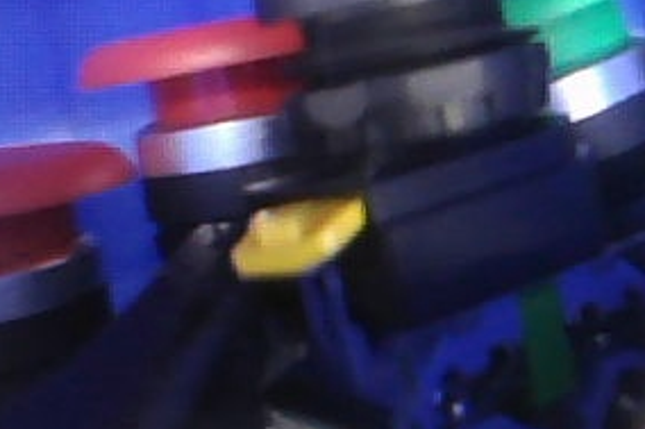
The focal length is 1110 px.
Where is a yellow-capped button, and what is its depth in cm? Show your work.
Pixel: (291, 239)
Edge pixels: (235, 249), (363, 228)
Apparent size = √((363 - 235)² + (249 - 228)²) = 130 px
True size ≈ 1.3 cm
Depth = focal length · true size / apparent size = 1110 · 1.3 / 130 = 11.1 cm
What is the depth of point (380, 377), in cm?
10.6
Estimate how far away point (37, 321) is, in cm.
13.0
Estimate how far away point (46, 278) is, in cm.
13.2
